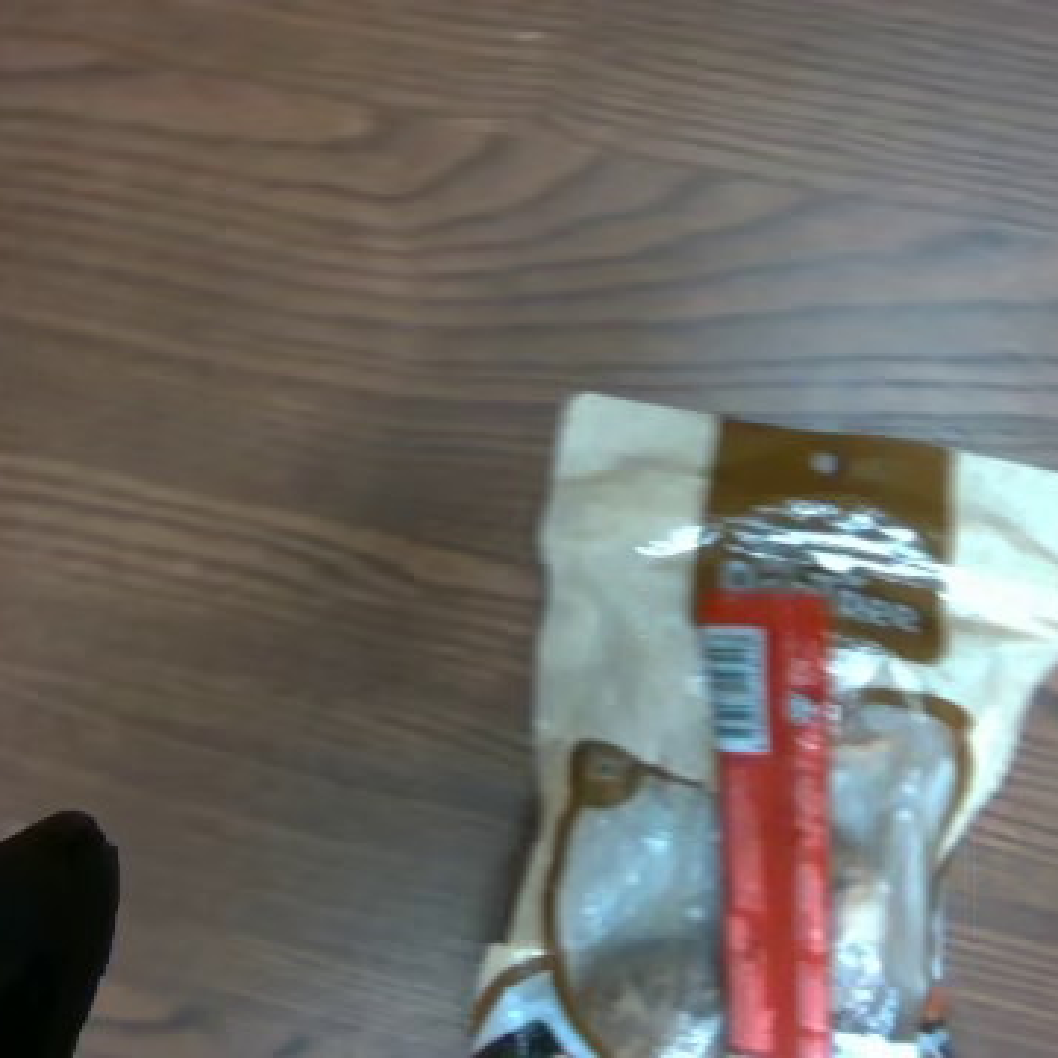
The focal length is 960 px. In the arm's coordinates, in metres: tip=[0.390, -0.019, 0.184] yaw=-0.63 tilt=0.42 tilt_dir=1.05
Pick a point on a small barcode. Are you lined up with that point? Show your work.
Small barcode: pixel (730, 642)
Spot straight below the gripper: (630, 630)
Offset right in the image ≈ 0.026 m
Offset up in the image ≈ -0.001 m
Image right, in the arm's axes = (cos(yaw), sin(yaw)) = (cos(-0.63), sin(-0.63)) = (0.808, -0.589)
Image up, in the arm's axes = (-sin(yaw), cos(yaw)) = (0.589, 0.808)
Move = offset right · image right + offset up · image up = 0.026 · (0.808, -0.589) + (-0.001) · (0.589, 0.808) = (0.020, -0.016) m
Goal = tip + move = (0.390, -0.019) + (0.020, -0.016) = (0.410, -0.035) m
Distance to move = √(0.020² + (-0.016)²) = 0.026 m
Lined up (within 0.02 m)? 0.026 ≥ 0.02, so no
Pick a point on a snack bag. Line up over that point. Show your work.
Snack bag: pixel (821, 589)
Spot straight below the gripper: (630, 630)
Offset right in the image ≈ 0.051 m
Offset up in the image ≈ 0.013 m
Image right, in the arm's axes = (cos(yaw), sin(yaw)) = (cos(-0.63), sin(-0.63)) = (0.808, -0.589)
Image up, in the arm's axes = (-sin(yaw), cos(yaw)) = (0.589, 0.808)
Move = offset right · image right + offset up · image up = 0.051 · (0.808, -0.589) + 0.013 · (0.589, 0.808) = (0.049, -0.020) m
Goal = tip + move = (0.390, -0.019) + (0.049, -0.020) = (0.439, -0.039) m
Distance to move = √(0.049² + (-0.020)²) = 0.053 m
Lined up to begin with (within 0.02 m)? 0.053 ≥ 0.02, so no
